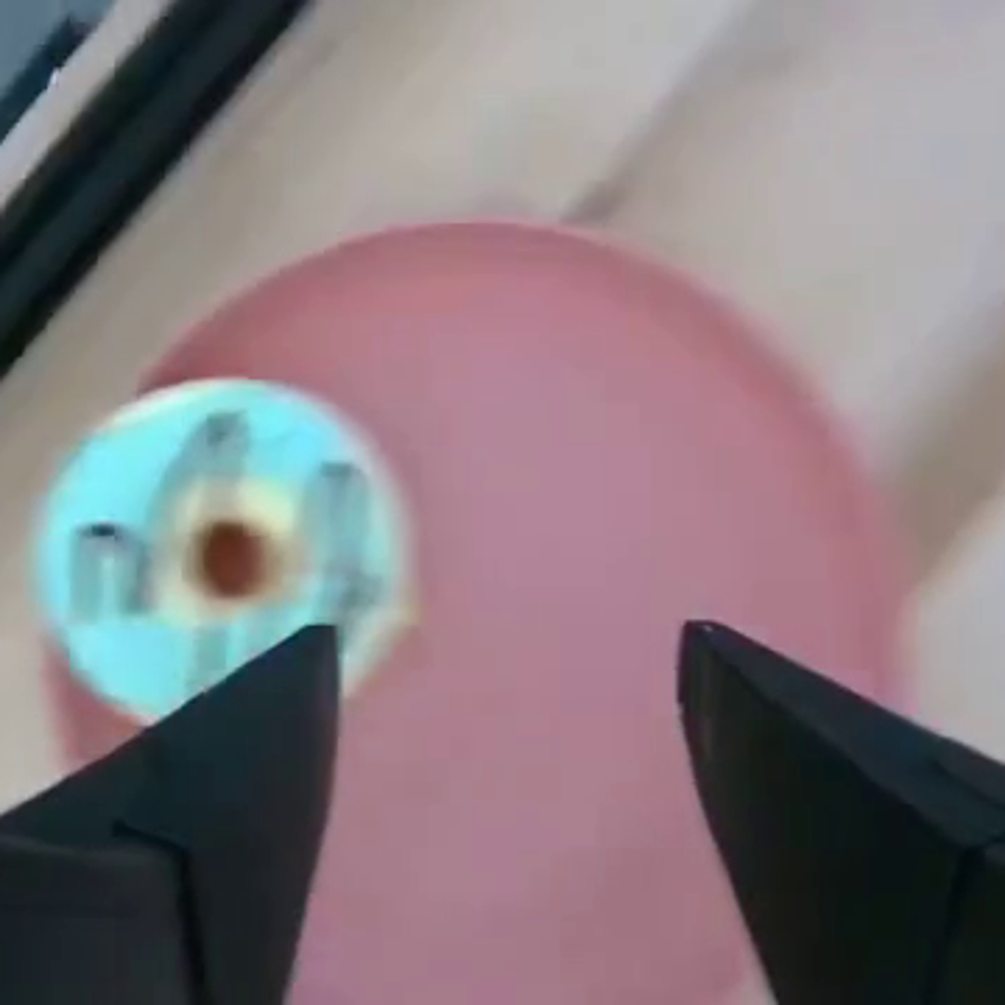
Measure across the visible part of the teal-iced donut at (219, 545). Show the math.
Real size ≈ 8.1 cm
Edges: (37, 572), (403, 514)
Size in pixels = √((403 - 37)² + (572 - 514)²) = 371 px
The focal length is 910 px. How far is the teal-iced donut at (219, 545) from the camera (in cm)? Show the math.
Distance = focal length × real size / size in pixels = 910 × 8.1 / 371 = 19.9 cm
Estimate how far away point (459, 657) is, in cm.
23.2
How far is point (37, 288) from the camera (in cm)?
24.2
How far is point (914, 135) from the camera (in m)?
0.233
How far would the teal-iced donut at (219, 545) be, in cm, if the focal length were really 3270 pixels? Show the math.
Distance = focal length × real size / size in pixels = 3270 × 8.1 / 371 = 71.4 cm
